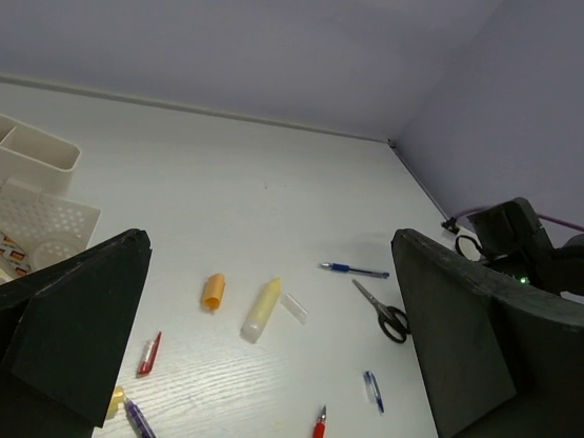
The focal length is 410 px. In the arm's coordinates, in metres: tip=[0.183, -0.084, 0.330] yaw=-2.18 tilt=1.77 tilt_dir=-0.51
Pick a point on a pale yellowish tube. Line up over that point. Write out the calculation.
Pale yellowish tube: at (260, 312)
Spot straight below the gripper: below the image
Error right in the image ≈ 0.119 m
Error up in the image ≈ 0.205 m
Image right, in the arm's axes = (cos(yaw), sin(yaw)) = (cos(-2.18), sin(-2.18)) = (-0.572, -0.820)
Image up, in the arm's axes = (-sin(yaw), cos(yaw)) = (0.820, -0.572)
Move = error right × image right + error up × image up = 0.119 × (-0.572, -0.820) + 0.205 × (0.820, -0.572) = (0.100, -0.215) m
Target = tip + move = (0.183, -0.084) + (0.100, -0.215) = (0.283, -0.299) m
Length of the move = √(0.100² + (-0.215)²) = 0.237 m
Lined up already (within 0.02 m)? 0.237 ≥ 0.02, so no
